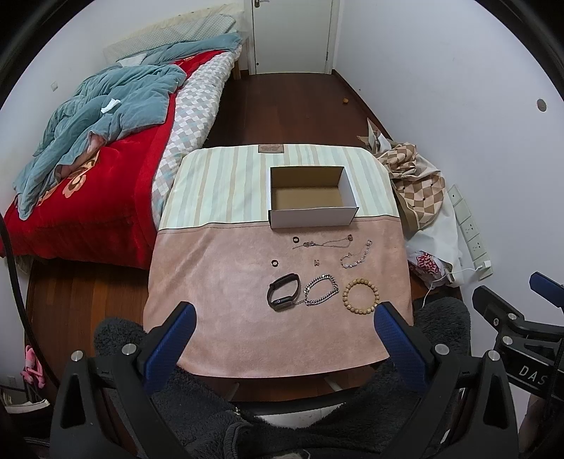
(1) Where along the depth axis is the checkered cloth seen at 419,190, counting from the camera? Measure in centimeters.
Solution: 82.4 cm
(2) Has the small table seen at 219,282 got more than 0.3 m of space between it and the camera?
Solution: yes
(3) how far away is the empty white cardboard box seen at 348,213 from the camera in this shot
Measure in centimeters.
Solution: 43.3 cm
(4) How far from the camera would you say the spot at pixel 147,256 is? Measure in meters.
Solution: 0.601 m
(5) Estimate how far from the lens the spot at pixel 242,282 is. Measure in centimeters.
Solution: 41.3 cm
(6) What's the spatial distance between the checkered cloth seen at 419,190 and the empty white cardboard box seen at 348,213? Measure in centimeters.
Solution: 64.1 cm
